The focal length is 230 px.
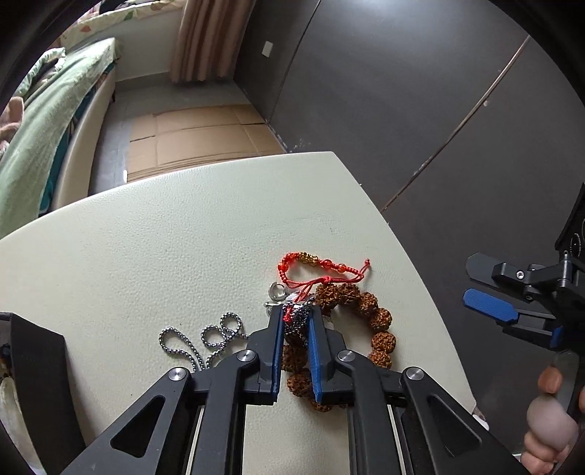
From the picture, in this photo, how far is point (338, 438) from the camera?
11.5 centimetres

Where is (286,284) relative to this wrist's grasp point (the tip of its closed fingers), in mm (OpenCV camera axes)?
(-5, -14, 25)

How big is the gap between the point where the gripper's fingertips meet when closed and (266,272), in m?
0.041

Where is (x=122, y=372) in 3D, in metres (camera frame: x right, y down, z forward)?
(-0.106, 0.073, 0.094)

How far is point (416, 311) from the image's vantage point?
184 millimetres

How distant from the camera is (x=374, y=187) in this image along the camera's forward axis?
2.011 feet

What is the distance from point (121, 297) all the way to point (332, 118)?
769mm

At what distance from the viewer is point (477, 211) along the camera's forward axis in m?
0.375

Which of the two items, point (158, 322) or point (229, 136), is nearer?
point (158, 322)

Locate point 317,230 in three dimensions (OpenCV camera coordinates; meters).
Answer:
(0.020, -0.021, 0.191)

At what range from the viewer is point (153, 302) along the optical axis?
12.2cm

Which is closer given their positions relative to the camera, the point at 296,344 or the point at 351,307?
the point at 296,344

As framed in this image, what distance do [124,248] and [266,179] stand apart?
0.450ft

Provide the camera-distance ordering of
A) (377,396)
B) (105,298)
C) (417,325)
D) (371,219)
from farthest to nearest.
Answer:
(371,219) > (417,325) > (105,298) > (377,396)

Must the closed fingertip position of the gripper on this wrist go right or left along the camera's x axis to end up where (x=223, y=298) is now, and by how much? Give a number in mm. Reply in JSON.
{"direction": "left", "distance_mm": 46}

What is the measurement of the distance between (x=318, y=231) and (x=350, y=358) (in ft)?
0.424

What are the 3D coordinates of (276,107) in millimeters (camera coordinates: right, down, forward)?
(-85, -693, 899)

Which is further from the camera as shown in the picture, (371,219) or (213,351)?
(371,219)

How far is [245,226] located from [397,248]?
5.87 inches

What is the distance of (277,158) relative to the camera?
0.219m

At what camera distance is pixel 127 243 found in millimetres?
132

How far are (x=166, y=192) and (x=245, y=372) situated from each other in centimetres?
15.8

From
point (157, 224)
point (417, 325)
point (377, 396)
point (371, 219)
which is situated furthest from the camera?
point (371, 219)

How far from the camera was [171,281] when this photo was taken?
5.24 inches

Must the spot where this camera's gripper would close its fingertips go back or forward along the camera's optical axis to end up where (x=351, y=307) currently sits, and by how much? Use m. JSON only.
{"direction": "forward", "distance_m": 0.033}

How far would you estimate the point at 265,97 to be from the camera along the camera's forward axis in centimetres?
94.4

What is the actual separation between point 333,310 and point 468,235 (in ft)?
1.510
